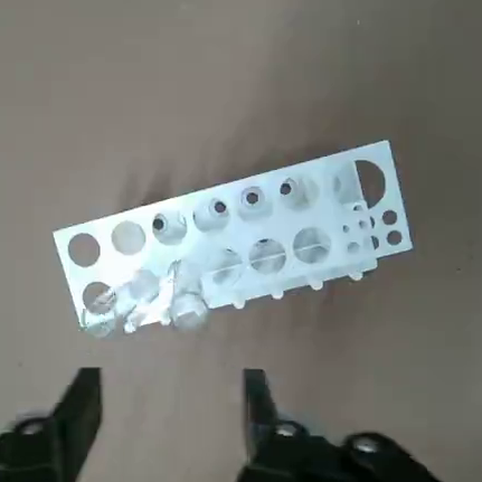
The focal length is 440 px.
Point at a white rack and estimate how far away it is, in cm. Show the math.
Location: (227, 243)
Opposite edges: (70, 290), (403, 201)
Apparent span = √((403 − 70)² + (290 − 201)²) = 345 px
Physical span ≈ 22.1 cm
Distance from the camera = focal length × physical span / apparent span = 440 × 22.1 / 345 = 28.2 cm
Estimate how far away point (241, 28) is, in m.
0.345
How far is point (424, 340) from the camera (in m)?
0.367
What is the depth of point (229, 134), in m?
0.358
